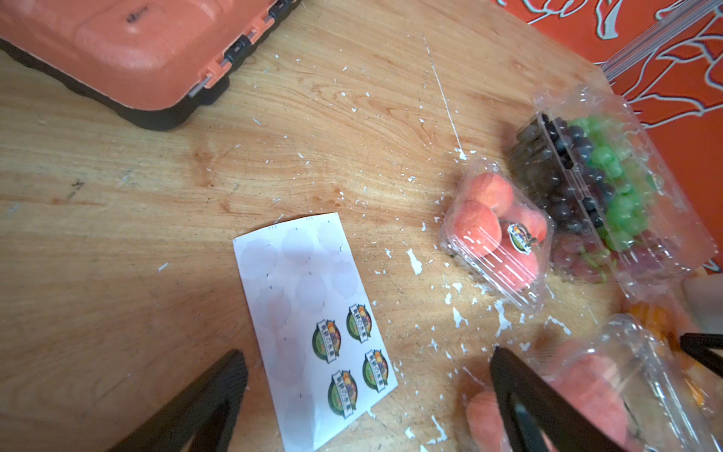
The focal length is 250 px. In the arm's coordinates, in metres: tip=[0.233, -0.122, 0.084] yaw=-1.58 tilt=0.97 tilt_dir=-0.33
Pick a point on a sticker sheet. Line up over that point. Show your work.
Sticker sheet: pixel (327, 363)
Where the gripper would land: (318, 355)
Offset right in the image ~ 0.006 m
Offset up in the image ~ -0.004 m
Image right, in the arm's axes = (cos(yaw), sin(yaw)) = (cos(-1.58), sin(-1.58)) = (-0.009, -1.000)
Image up, in the arm's axes = (-sin(yaw), cos(yaw)) = (1.000, -0.009)
Move = offset right * image right + offset up * image up = 0.006 * (-0.009, -1.000) + (-0.004) * (1.000, -0.009) = (-0.004, -0.006) m
New position = tip + move = (0.233, -0.122) + (-0.004, -0.006) = (0.229, -0.128) m
Length of the move = sqrt((-0.004)**2 + (-0.006)**2) = 0.007 m
Lined up before moving (within 0.02 m)? 0.007 < 0.02, so yes
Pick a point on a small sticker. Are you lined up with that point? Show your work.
Small sticker: pixel (375, 369)
Where the gripper would land: (318, 355)
Offset right in the image ~ 0.038 m
Offset up in the image ~ -0.009 m
Image right, in the arm's axes = (cos(yaw), sin(yaw)) = (cos(-1.58), sin(-1.58)) = (-0.009, -1.000)
Image up, in the arm's axes = (-sin(yaw), cos(yaw)) = (1.000, -0.009)
Move = offset right * image right + offset up * image up = 0.038 * (-0.009, -1.000) + (-0.009) * (1.000, -0.009) = (-0.009, -0.038) m
New position = tip + move = (0.233, -0.122) + (-0.009, -0.038) = (0.224, -0.160) m
Length of the move = sqrt((-0.009)**2 + (-0.038)**2) = 0.039 m
Lined up (within 0.02 m)? 0.039 >= 0.02, so no
